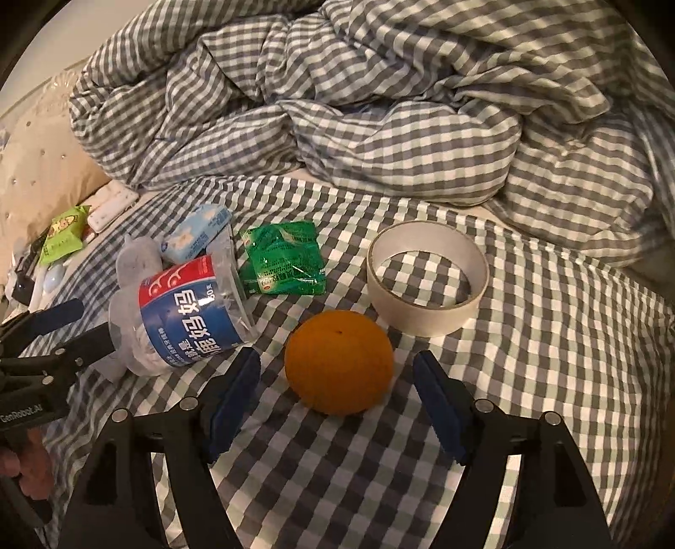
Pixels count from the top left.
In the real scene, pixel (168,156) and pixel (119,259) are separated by 220 mm, point to point.
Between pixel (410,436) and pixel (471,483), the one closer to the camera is pixel (471,483).
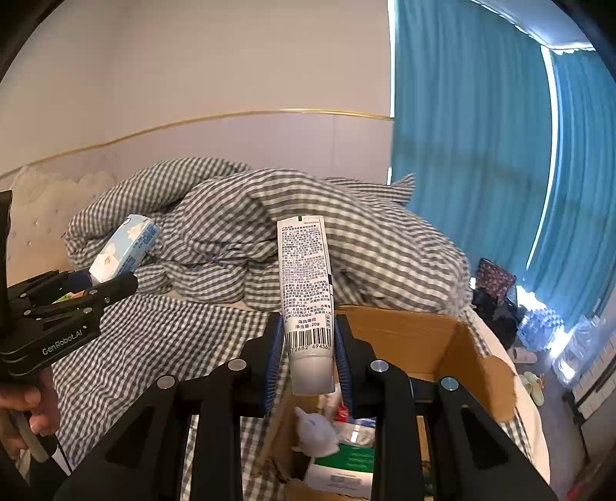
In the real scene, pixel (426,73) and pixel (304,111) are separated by 808 mm, point to point.
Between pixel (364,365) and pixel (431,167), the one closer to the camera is pixel (364,365).
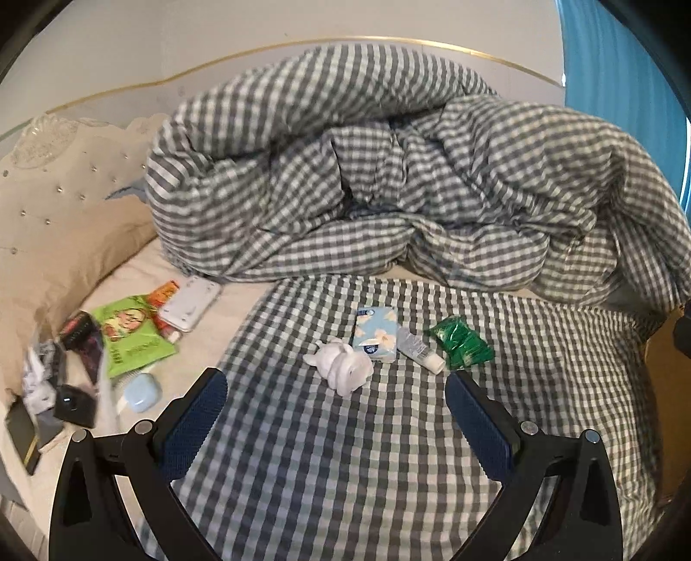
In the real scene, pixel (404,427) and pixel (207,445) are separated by 198 mm, point to point.
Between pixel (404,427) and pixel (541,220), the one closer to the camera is pixel (404,427).
